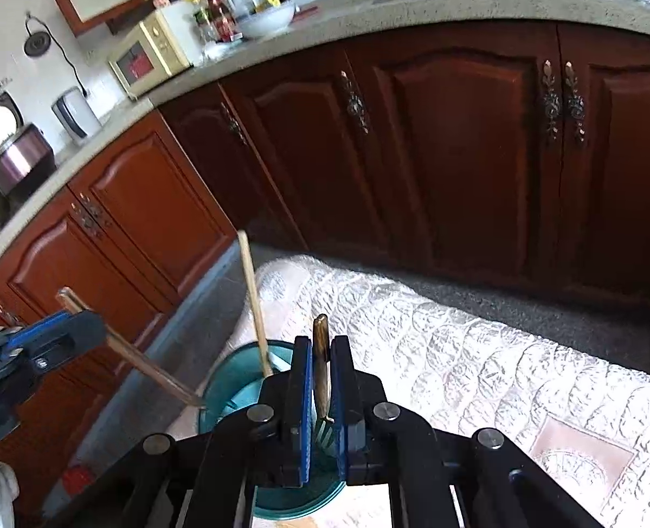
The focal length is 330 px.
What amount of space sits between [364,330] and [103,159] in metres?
1.041

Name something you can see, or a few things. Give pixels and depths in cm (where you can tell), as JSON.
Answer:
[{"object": "table", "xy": [500, 366], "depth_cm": 24.5}, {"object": "fork", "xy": [322, 366]}, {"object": "wooden stick", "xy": [255, 306], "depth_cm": 21.6}]

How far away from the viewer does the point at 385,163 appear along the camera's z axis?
74.5 centimetres

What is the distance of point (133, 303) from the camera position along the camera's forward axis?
1.094 m

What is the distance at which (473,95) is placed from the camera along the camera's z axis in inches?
19.83

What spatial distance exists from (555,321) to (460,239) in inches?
14.37

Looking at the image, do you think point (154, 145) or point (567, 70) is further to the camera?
point (154, 145)

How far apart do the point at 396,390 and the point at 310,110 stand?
64.8 cm

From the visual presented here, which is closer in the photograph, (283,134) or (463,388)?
(463,388)

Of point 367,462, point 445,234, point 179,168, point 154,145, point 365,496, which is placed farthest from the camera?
point 179,168

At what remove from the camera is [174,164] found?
1.116m

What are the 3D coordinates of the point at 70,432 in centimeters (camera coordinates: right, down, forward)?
(-100.0, 67.5, 91.2)

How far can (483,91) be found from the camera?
48.6 cm

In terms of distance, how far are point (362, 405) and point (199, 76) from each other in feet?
3.127

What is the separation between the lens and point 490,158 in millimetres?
585

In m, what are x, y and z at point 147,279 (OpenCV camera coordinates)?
(-0.663, 0.061, 1.130)

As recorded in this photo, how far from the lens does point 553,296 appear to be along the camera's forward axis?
74.7cm

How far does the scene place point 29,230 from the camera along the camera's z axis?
28.58 inches
